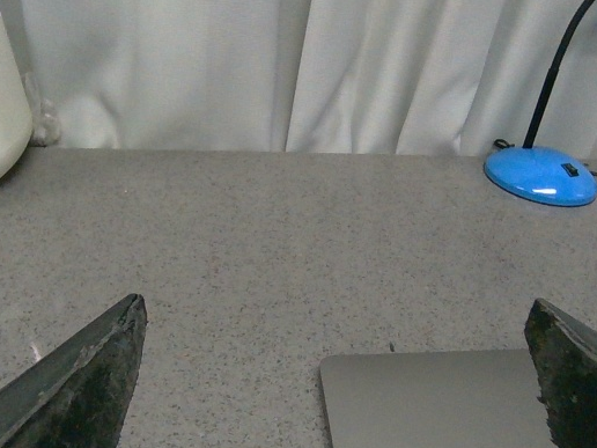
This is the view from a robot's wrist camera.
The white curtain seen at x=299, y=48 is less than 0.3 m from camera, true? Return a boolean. false
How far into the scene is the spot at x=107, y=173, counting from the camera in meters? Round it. 0.56
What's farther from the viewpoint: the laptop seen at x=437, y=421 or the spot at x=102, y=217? spot at x=102, y=217
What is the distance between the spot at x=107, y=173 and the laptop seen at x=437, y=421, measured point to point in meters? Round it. 0.46
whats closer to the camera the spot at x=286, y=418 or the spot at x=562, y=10 spot at x=286, y=418
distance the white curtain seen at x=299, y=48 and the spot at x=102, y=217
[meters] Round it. 0.31
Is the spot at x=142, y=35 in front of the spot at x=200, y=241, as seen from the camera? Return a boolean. false
